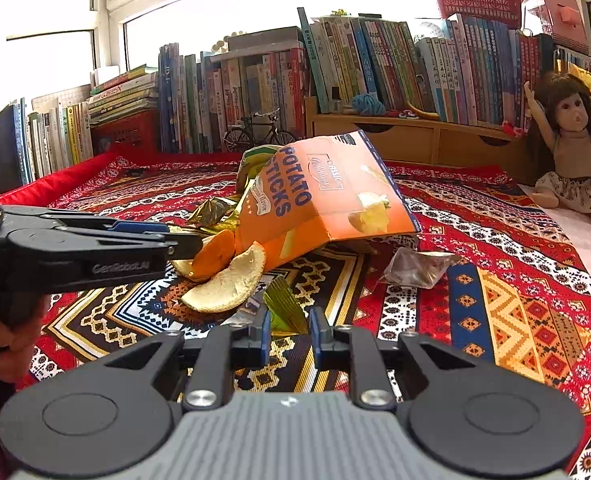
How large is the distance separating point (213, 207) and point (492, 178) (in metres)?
0.470

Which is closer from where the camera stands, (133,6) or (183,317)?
(183,317)

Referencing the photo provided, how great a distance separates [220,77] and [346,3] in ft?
1.232

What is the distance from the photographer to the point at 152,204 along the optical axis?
1.318 feet

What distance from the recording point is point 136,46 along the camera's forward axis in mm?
784

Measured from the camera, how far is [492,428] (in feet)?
0.130

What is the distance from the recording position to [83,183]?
1.740 feet

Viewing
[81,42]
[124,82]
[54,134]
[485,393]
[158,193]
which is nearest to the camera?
[485,393]

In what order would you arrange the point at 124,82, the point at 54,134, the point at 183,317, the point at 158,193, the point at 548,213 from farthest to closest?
the point at 124,82 → the point at 54,134 → the point at 158,193 → the point at 548,213 → the point at 183,317

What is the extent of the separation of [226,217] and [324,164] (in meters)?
0.109

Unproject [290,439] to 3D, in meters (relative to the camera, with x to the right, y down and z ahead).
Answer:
(-0.001, 0.036, 0.045)

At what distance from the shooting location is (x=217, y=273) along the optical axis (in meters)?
0.239

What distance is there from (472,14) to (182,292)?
694 millimetres

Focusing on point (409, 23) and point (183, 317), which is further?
point (409, 23)

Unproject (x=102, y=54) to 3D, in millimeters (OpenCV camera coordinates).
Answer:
(-680, -658, 749)

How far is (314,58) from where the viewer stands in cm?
53.1

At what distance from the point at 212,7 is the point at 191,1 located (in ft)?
0.299

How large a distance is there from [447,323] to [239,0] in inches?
35.33

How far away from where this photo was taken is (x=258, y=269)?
22.4cm

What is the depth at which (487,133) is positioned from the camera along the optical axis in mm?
457

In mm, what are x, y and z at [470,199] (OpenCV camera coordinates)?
(246, -57, 368)

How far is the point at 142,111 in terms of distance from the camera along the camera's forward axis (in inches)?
23.40
